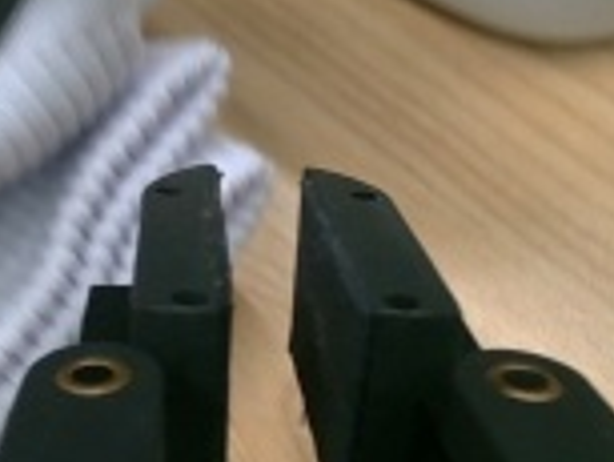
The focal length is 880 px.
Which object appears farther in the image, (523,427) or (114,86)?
(114,86)

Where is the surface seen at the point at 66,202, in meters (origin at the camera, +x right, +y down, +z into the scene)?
(-0.033, -0.004, 0.117)

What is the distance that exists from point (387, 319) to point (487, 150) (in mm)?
97

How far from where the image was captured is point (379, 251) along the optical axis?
0.086 m

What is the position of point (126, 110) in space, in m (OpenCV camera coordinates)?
(-0.026, -0.017, 0.122)

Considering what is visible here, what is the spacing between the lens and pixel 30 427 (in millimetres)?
60

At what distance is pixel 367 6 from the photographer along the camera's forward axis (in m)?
0.185

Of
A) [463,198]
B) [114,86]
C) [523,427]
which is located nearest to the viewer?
[523,427]

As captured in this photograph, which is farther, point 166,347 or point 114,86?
point 114,86

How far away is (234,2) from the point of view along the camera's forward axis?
0.186 m

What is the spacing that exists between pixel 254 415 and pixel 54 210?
0.159 feet

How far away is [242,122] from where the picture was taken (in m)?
0.171

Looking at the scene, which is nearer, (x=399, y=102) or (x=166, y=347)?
(x=166, y=347)

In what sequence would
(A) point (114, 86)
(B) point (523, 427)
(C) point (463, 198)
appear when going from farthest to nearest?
(C) point (463, 198)
(A) point (114, 86)
(B) point (523, 427)

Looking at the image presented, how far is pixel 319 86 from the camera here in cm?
17.5

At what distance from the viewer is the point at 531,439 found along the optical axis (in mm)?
66

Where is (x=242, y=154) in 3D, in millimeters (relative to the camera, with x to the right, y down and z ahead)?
(-11, -12, 140)

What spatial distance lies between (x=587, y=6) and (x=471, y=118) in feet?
0.092

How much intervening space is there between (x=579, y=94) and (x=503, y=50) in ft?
0.056

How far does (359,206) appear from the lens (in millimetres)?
94

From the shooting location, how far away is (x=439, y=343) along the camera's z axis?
3.00 inches

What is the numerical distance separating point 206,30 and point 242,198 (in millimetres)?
55

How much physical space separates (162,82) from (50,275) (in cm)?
3.2
